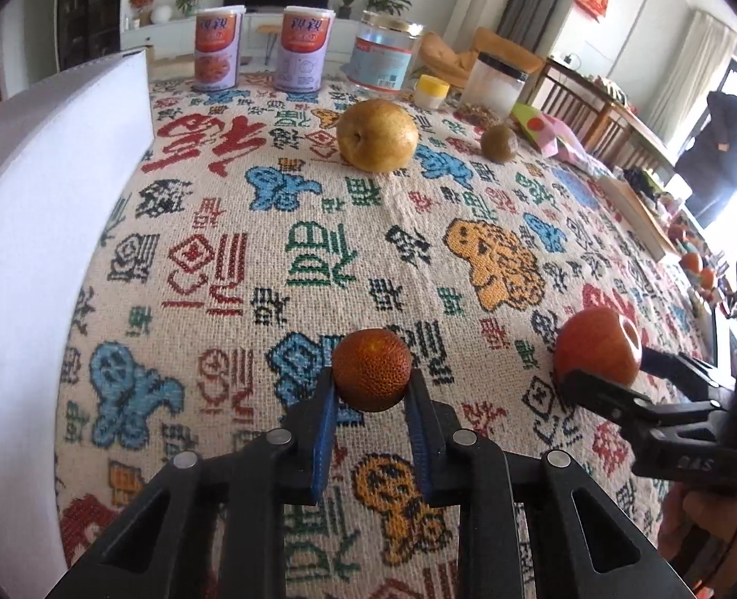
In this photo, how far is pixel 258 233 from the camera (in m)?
0.193

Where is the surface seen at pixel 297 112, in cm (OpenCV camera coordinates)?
(-8.1, -21.3, 30.6)

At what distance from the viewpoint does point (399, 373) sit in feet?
0.348

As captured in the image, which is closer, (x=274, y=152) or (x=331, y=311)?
(x=331, y=311)

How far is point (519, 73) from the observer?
0.331 meters

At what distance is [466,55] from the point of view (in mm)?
1660

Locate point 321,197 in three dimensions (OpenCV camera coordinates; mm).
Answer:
(-35, -77, 227)

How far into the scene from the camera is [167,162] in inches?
8.43

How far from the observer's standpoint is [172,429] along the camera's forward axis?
11.7 centimetres

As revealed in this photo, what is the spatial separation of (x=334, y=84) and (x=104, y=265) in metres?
0.396

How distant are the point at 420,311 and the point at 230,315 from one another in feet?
0.359

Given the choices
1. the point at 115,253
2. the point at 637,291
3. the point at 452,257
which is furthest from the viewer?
the point at 637,291

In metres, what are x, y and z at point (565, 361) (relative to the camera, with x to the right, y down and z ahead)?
(0.124, 0.040, 0.168)

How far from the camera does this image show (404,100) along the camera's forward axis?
1.312ft

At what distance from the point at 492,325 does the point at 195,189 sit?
235 mm

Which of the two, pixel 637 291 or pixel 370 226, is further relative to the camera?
pixel 637 291

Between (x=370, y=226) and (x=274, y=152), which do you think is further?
(x=274, y=152)

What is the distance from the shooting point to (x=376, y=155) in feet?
0.748

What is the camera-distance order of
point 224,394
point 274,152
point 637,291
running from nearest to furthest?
point 224,394
point 274,152
point 637,291

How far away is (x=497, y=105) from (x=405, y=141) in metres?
0.298

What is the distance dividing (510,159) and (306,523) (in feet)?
1.338

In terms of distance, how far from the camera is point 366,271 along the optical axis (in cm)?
19.6

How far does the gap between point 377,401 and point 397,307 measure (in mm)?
87
